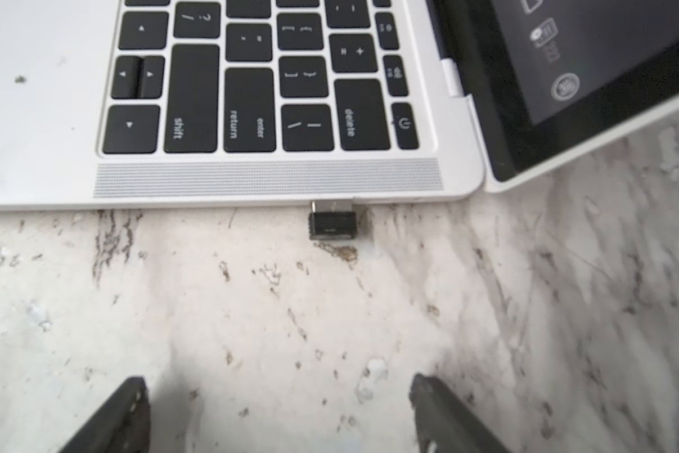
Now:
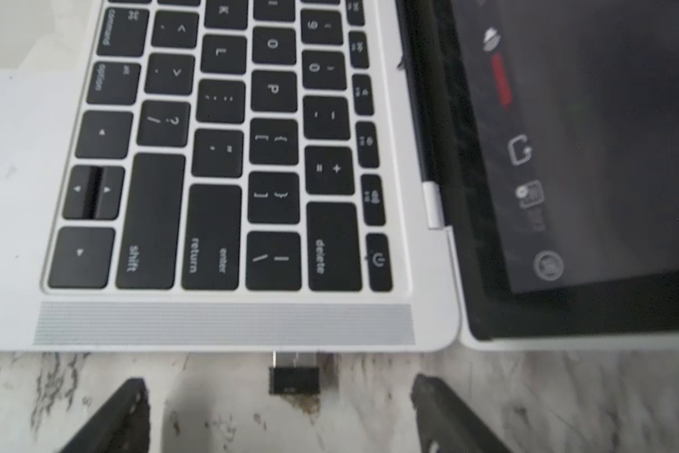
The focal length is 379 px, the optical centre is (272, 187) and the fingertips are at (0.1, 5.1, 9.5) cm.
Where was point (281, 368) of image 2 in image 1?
[321, 213]
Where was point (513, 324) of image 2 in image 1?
[536, 152]
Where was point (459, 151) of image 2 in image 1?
[473, 21]
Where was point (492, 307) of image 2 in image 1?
[514, 145]
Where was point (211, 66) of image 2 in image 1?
out of view
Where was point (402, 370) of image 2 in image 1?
[432, 224]
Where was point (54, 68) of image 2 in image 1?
out of view
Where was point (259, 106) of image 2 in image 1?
[283, 3]
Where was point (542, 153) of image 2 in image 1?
out of view
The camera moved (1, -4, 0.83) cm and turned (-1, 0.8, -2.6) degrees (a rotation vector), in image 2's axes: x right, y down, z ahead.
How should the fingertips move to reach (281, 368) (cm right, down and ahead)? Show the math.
Match in image 1: (321, 213)
Lens distortion: small
With the camera's turn undone = (321, 213) rotated by (1, -0.8, 2.6) degrees = (315, 208)
Parallax in y = 208 − 368 = -160 px
Pixels from centre = 208 − 187 = 21 px
Depth = (focal length × move down − pixels from centre × move ahead) ÷ parallax = (379 × (-4) − 21 × 0.83) ÷ (-160) = (-1516 − 17.43) ÷ (-160) = -1533.43 ÷ (-160) = 9.6 cm
Right of the camera ≈ 0.2 cm
Down from the camera ≈ 4.3 cm
From the fingertips = (right, down, depth) − fingertips = (0.2, 4.3, 9.6) − (0.1, 5.1, 9.5) = (0.1, -0.8, 0.1) cm
Between the fingers? yes
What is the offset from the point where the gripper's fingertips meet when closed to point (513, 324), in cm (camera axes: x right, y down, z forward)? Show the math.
Match in image 1: (536, 152)
Lens distortion: small
With the camera's turn undone = (536, 152) rotated by (1, -0.8, 2.6) degrees = (530, 157)
Parallax in y = 157 − 324 = -167 px
Pixels from centre = 157 − 187 = -30 px
Depth = (focal length × move down − pixels from centre × move ahead) ÷ parallax = (379 × (-4) − (-30) × 0.83) ÷ (-167) = (-1516 − (-24.9)) ÷ (-167) = -1491.1 ÷ (-167) = 8.9 cm
Right of the camera ≈ 5.6 cm
Down from the camera ≈ 3.0 cm
From the fingertips = (right, down, depth) − fingertips = (5.6, 3.0, 8.9) − (0.1, 5.1, 9.5) = (5.5, -2.1, -0.6) cm
Between the fingers? no
